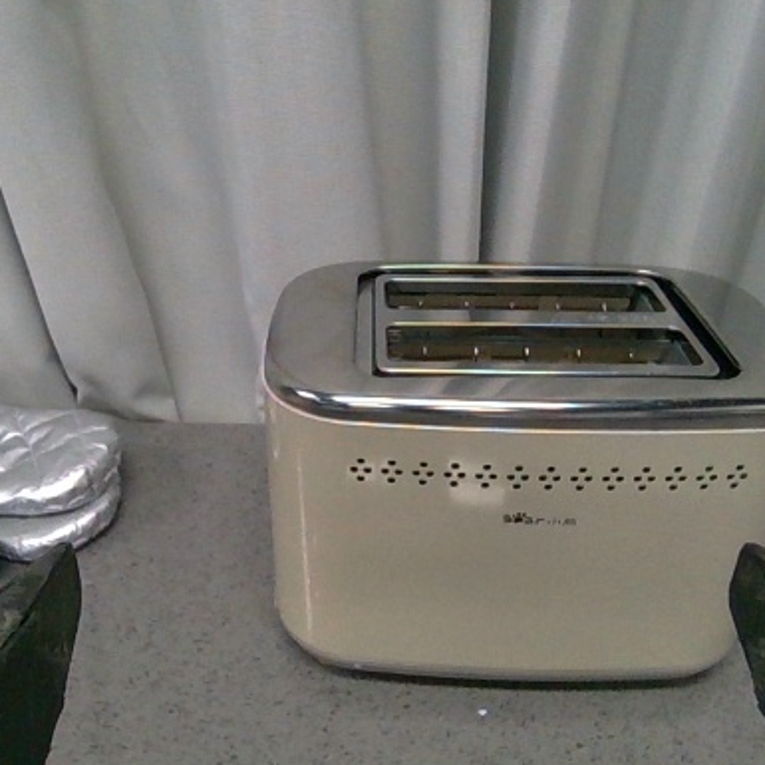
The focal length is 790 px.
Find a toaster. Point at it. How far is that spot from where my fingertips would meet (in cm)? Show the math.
Where the fingertips would meet: at (386, 564), depth ~ 10.0 cm
Toaster: at (529, 461), depth ~ 32.7 cm
Forward = object depth - fingertip depth = 32.7 - 10.0 = 22.7 cm
Right of the fingertips ~ 7.7 cm
Down from the fingertips ~ 0.9 cm
Total distance = sqrt(forward**2 + right**2 + down**2) = sqrt(22.7**2 + 7.7**2 + 0.9**2) = 24.0 cm
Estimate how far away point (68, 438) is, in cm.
53.2
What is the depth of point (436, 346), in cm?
37.5
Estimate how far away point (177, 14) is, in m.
0.49
